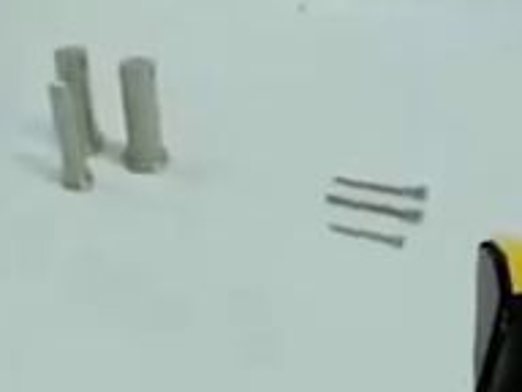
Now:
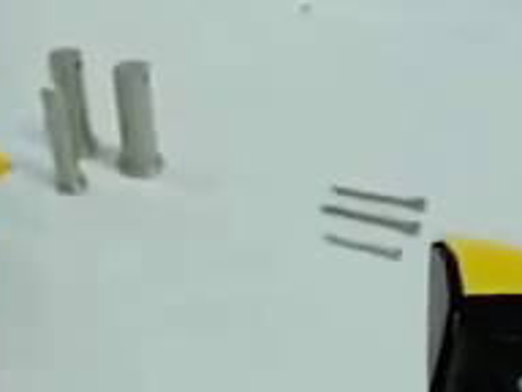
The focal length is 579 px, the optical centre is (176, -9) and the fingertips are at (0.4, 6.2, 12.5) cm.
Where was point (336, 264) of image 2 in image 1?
[341, 253]
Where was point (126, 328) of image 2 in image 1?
[137, 317]
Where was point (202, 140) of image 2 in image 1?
[204, 133]
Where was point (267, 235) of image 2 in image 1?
[274, 227]
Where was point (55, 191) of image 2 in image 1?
[62, 188]
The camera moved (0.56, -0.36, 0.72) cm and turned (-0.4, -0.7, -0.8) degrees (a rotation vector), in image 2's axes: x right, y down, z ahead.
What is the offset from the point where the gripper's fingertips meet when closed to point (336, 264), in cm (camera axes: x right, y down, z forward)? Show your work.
In image 1: (341, 253)
Lens distortion: too large to triangulate
Depth by eye: about 23.9 cm
Right of the camera: about 7.4 cm
Down from the camera: about 12.6 cm
Offset = (right, down, depth) - fingertips = (7.4, 12.6, 23.9) - (0.4, 6.2, 12.5) = (7.0, 6.4, 11.4) cm
Between the fingers? no
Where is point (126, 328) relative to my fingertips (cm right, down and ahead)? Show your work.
In image 1: (137, 317)
Lens distortion: too large to triangulate
Depth by eye: about 21.1 cm
Right of the camera: about -2.1 cm
Down from the camera: about 14.0 cm
Offset = (right, down, depth) - fingertips = (-2.1, 14.0, 21.1) - (0.4, 6.2, 12.5) = (-2.5, 7.8, 8.6) cm
Between the fingers? no
